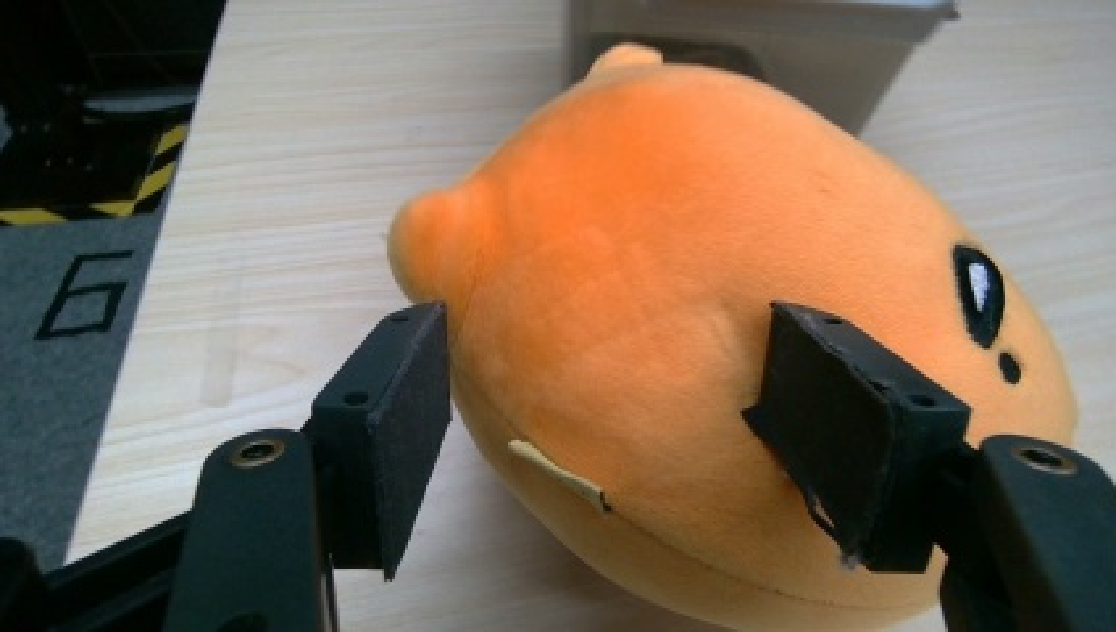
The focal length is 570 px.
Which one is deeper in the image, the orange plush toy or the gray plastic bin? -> the gray plastic bin
